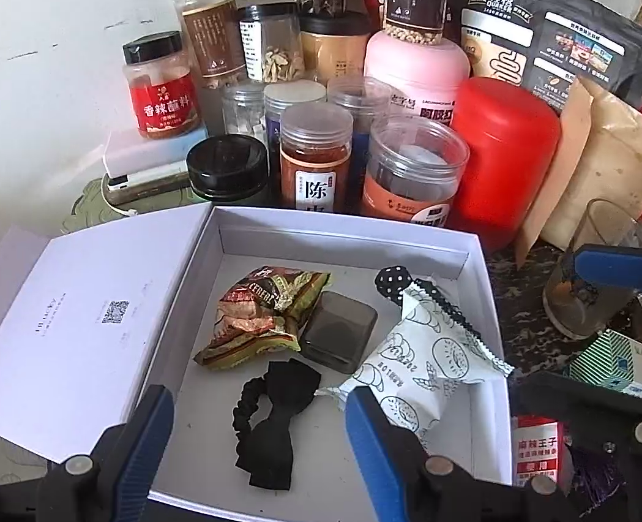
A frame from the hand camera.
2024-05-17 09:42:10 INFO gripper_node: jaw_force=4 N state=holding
**Depth estimate for the crumpled red-and-green foil snack packet at (259,316), please.**
approximately 9.9 inches

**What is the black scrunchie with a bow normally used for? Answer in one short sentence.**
It is used to tie back hair.

**camera to the spot at (220,462) distance pls**
approximately 8.6 inches

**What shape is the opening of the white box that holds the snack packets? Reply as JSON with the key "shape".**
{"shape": "rectangular"}

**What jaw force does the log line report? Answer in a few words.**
4 N

**what depth is the crowded plastic jars at (315,163) at**
approximately 11.6 inches

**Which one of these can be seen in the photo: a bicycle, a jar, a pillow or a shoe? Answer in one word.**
Jar

**Determine the distance from the bow at (272,427) to the hinged white lid at (63,336).**
approximately 6.8 inches

